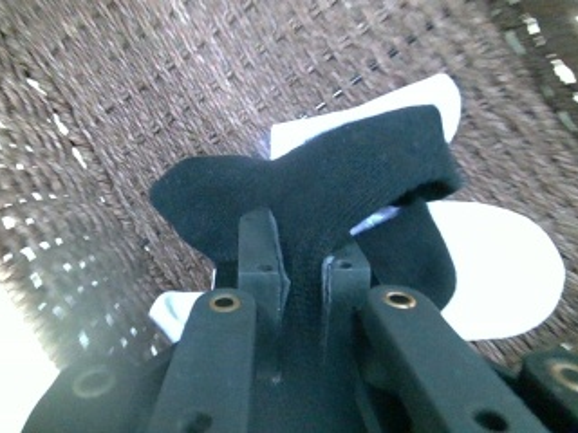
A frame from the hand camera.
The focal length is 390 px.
[INFO] the surface at (255, 44) camera depth (inches): 8.9
[INFO] farther item, the surface at (513, 314) vs the surface at (83, 293): surface at (513, 314)
[INFO] lens-to-surface at (338, 47) distance (inches): 8.9
[INFO] the surface at (513, 314) ↔ the surface at (338, 47) distance (inches): 7.1
